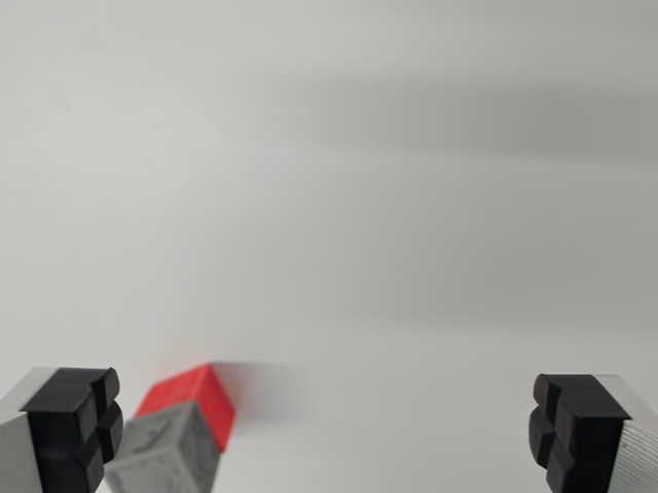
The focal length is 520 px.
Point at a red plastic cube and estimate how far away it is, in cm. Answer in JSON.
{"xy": [199, 385], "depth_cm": 40.0}
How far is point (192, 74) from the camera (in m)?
0.371
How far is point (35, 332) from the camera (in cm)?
42.1
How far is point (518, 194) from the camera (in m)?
0.400
